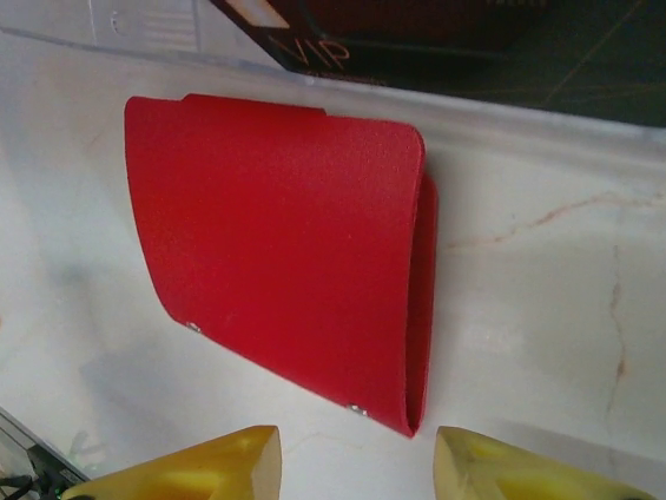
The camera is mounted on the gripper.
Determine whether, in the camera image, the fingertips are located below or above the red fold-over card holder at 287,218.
below
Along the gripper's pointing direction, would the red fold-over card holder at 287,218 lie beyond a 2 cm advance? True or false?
true
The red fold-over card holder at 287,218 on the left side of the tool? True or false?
true
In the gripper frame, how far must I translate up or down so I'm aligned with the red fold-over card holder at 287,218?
3.5 cm up
